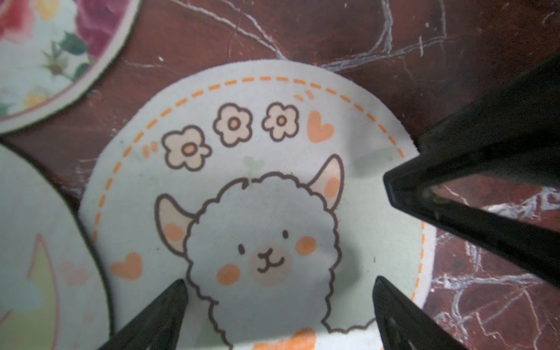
Check whether the sheep at (x=272, y=212) sits less than 7 cm away from the jaw tips. Answer: yes
